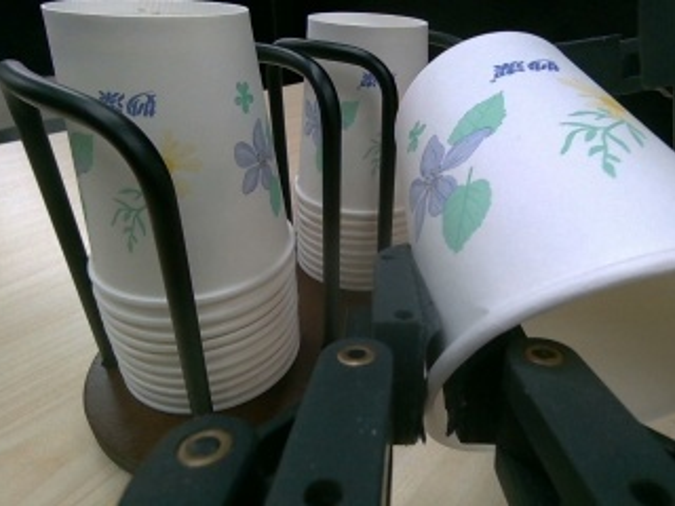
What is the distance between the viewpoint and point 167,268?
0.12 m

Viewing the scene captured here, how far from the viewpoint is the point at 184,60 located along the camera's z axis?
0.400 feet

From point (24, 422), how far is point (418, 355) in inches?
7.43

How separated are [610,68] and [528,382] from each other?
15.7 cm

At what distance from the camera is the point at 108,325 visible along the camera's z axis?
0.17m

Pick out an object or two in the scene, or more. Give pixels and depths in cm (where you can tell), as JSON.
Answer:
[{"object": "tilted paper cup", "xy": [608, 222], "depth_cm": 6.2}, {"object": "wire holder", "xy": [159, 199]}]

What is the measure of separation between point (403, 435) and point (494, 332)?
23 mm

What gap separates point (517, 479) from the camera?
0.07 metres

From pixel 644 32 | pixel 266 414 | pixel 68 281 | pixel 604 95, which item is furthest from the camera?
pixel 68 281

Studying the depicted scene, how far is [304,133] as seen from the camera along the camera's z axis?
8.66 inches

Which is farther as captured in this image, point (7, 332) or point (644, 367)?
point (7, 332)

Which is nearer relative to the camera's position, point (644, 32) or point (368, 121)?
point (644, 32)

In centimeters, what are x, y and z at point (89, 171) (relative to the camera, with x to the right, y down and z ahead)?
(-7.0, -2.3, 13.7)

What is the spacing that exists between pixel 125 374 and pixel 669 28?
0.20 metres

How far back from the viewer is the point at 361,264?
231mm

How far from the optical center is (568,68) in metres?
0.09

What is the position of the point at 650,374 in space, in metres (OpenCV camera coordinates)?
(0.073, 0.028, 0.100)

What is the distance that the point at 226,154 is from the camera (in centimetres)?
13.7
